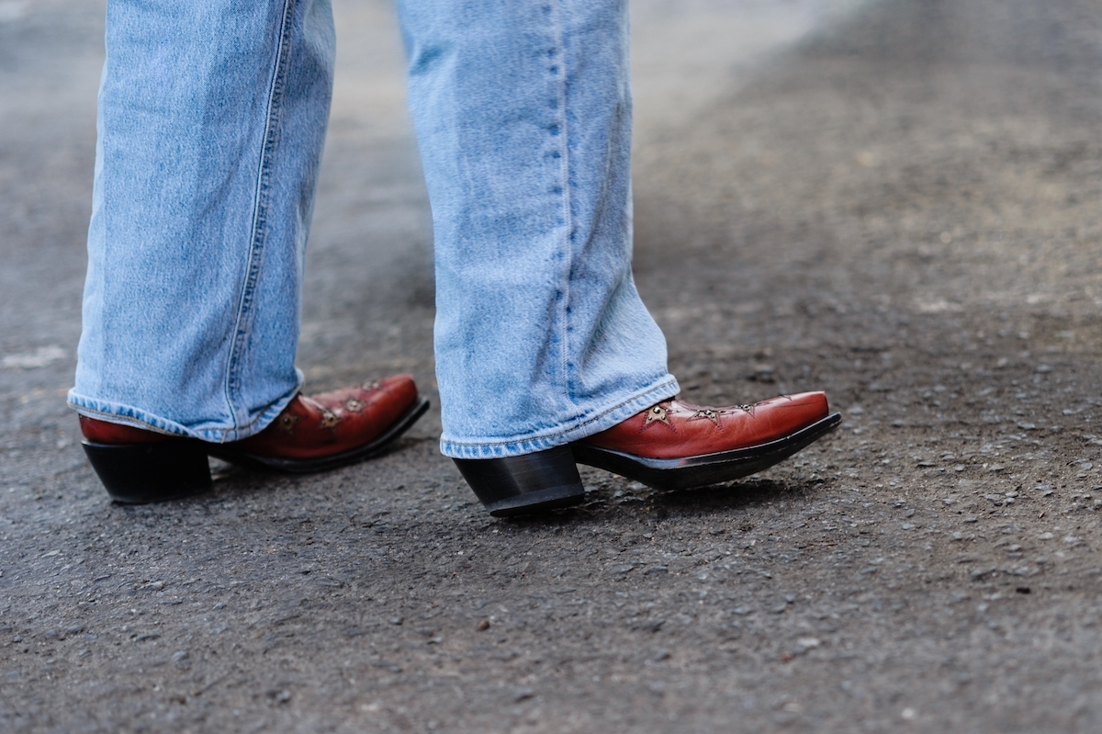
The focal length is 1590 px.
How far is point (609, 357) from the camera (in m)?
1.199
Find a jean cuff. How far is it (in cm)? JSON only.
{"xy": [572, 432], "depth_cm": 118.1}
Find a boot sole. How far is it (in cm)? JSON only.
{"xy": [194, 468], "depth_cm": 132.9}
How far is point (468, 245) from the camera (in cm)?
115.1
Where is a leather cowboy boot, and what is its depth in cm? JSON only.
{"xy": [657, 452], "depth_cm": 119.5}
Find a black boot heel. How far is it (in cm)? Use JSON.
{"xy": [524, 481], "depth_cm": 118.4}
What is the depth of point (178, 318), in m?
1.255
